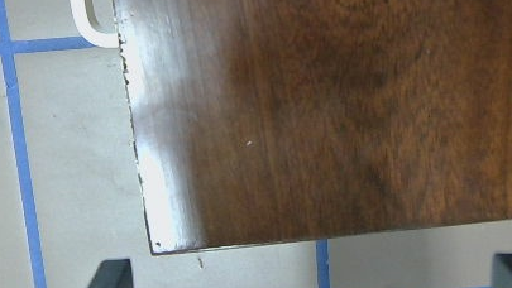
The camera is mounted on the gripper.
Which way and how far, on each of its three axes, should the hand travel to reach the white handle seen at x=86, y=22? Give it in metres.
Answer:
left by 0.105 / up by 0.060 / forward by 0.151
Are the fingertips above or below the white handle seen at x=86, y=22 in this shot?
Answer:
below
